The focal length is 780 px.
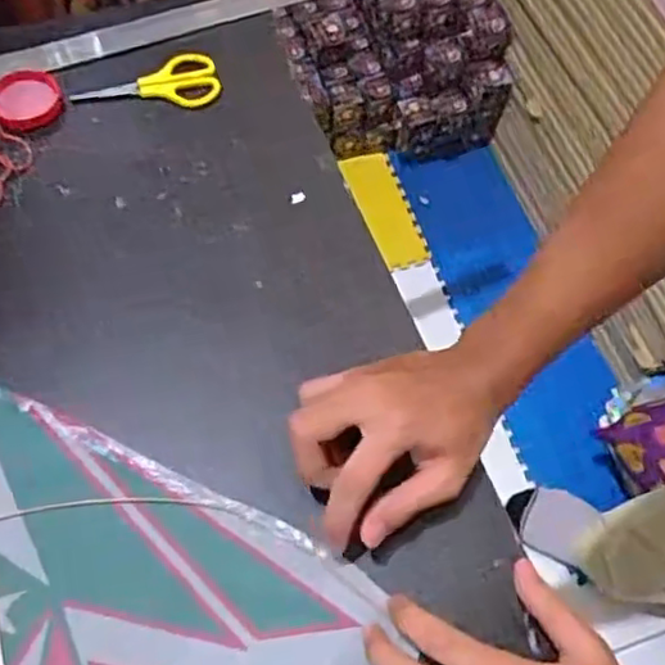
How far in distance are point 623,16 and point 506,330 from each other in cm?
81.5

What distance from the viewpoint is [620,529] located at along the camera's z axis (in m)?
0.989

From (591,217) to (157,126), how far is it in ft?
1.134

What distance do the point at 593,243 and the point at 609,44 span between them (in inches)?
32.26

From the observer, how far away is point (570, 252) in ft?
1.460

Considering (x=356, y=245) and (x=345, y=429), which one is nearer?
(x=345, y=429)

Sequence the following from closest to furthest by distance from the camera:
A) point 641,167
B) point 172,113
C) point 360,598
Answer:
point 641,167
point 360,598
point 172,113

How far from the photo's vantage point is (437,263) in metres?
1.404

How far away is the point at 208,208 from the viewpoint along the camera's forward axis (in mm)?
567

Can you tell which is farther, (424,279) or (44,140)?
(424,279)

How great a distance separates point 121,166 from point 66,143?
48 millimetres

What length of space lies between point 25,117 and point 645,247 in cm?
46.0

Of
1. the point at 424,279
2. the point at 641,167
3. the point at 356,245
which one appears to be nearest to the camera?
the point at 641,167

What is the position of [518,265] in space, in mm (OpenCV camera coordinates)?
(335, -122, 1395)

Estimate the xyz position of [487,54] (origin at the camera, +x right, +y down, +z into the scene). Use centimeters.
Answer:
(27.2, -48.8, 135.5)

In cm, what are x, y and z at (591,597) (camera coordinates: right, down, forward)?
(39.0, 39.9, 116.9)

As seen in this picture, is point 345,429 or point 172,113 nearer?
point 345,429

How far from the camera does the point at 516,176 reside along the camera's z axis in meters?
1.455

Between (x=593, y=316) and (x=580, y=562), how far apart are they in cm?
78.5

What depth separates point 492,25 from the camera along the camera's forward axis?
4.395 ft

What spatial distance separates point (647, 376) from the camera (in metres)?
1.206

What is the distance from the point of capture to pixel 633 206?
0.417 metres

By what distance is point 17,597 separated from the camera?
1.445 ft
